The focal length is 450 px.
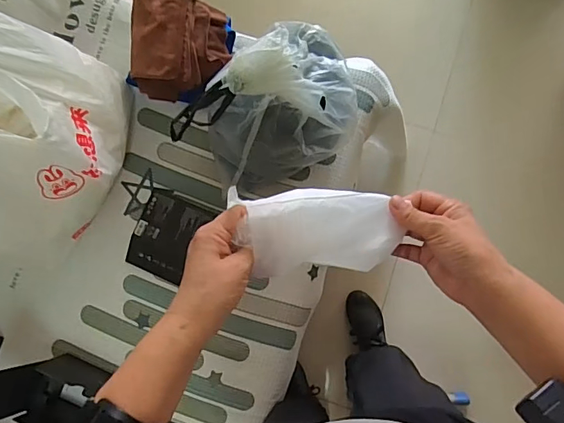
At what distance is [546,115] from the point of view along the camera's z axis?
4.383ft

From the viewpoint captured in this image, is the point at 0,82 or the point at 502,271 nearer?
the point at 502,271

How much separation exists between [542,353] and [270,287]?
1.834 feet

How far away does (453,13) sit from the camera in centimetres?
128.6

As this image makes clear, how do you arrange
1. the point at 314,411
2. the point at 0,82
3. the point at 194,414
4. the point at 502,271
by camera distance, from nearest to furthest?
the point at 502,271
the point at 0,82
the point at 194,414
the point at 314,411

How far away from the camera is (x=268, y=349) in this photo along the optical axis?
2.782ft

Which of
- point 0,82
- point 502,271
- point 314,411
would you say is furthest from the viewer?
point 314,411

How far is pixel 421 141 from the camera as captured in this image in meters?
1.279

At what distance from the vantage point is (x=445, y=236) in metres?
0.379

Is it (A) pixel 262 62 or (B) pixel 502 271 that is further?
(A) pixel 262 62

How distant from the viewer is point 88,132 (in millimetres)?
737

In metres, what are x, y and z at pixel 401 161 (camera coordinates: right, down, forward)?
(0.334, -0.141, 1.269)

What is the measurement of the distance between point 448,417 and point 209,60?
2.234ft

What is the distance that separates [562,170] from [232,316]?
1115mm

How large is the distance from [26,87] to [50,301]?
0.450 meters

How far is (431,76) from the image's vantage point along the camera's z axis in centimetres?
131.1

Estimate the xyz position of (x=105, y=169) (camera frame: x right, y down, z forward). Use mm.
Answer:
(-295, -70, 753)

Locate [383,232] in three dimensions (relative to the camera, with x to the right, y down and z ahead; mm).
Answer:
(93, 19, 415)

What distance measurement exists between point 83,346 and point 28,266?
0.194 m

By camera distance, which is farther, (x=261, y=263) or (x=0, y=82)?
(x=0, y=82)

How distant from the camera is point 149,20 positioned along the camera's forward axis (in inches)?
31.43

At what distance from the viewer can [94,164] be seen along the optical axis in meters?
0.727

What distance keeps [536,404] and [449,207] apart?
6.83 inches
